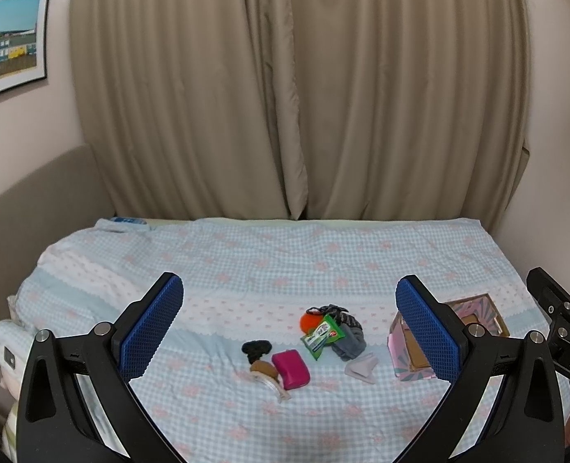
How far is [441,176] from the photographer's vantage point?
0.940 m

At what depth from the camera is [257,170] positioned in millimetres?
991

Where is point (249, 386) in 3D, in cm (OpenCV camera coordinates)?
(-8.9, 39.1, 54.6)

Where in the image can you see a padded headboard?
(15,207)

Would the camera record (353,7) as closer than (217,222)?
Yes

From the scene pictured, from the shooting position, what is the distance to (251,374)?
55.5 centimetres

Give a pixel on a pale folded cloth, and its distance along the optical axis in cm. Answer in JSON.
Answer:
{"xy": [361, 367], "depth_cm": 56.1}

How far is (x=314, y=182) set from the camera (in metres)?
1.080

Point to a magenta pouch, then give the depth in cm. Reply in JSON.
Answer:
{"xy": [290, 370], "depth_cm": 54.2}

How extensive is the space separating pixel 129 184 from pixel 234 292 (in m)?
0.827

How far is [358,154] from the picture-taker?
92.6 cm

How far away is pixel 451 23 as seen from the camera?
0.538 meters

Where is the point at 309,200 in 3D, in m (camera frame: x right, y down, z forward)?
(0.112, -0.142, 1.133)

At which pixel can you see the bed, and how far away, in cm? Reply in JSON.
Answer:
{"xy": [249, 273], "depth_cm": 87.2}

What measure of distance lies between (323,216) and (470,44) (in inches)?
39.89

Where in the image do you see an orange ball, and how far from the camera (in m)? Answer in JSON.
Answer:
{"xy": [309, 320], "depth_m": 0.660}

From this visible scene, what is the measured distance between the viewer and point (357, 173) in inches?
38.61

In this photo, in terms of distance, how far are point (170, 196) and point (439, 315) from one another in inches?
50.07

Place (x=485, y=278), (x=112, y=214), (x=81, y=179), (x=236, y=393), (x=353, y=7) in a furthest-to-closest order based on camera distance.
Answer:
1. (x=112, y=214)
2. (x=81, y=179)
3. (x=485, y=278)
4. (x=353, y=7)
5. (x=236, y=393)

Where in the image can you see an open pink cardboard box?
[413,346]

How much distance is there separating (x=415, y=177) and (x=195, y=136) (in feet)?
3.124

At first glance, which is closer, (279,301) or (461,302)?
(461,302)

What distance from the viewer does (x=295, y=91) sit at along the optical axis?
0.781m
